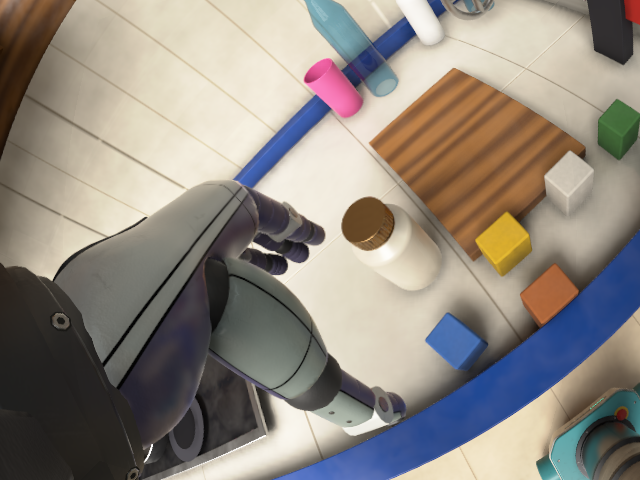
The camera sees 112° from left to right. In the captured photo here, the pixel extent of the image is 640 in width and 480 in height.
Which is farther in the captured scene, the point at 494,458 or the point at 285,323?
the point at 494,458

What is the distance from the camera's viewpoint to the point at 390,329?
0.405m

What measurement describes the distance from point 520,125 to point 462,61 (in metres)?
0.218

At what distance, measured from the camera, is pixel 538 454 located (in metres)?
0.781

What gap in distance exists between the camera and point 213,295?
0.255 ft

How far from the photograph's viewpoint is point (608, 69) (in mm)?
305

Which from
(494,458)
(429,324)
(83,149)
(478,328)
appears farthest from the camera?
(494,458)

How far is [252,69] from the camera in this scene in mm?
595

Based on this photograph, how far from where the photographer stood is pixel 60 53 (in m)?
0.410

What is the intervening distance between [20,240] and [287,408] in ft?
2.660

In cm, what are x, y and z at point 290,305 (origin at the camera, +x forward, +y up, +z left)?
(8.9, -1.8, 0.8)

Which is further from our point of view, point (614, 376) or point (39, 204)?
point (614, 376)

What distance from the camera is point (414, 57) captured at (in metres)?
0.585

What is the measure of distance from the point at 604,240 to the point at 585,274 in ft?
0.154

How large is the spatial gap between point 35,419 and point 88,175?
0.776m

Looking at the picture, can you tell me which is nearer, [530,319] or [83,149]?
[530,319]

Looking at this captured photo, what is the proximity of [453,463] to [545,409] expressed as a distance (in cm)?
39.6

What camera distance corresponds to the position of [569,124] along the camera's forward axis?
33.4 cm

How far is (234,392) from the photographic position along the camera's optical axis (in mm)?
516

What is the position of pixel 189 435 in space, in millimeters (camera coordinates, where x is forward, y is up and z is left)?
(529, -385, 257)

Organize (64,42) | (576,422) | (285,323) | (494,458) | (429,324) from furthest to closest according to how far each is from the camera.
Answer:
1. (494,458)
2. (576,422)
3. (64,42)
4. (429,324)
5. (285,323)

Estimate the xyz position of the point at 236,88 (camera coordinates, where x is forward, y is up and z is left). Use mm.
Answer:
(612, 314, 173)

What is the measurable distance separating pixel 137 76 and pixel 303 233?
577 millimetres
